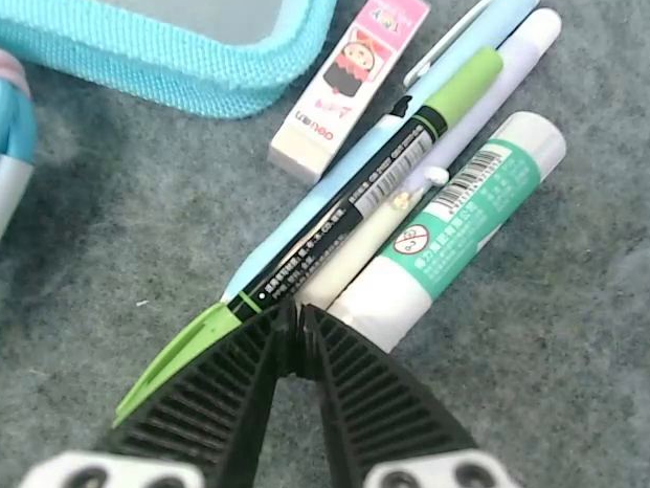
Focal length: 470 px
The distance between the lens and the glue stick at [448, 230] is 13cm.
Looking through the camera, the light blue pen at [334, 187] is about 13cm away.
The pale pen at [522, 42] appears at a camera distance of 14cm.
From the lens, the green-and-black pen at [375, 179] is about 12cm away.
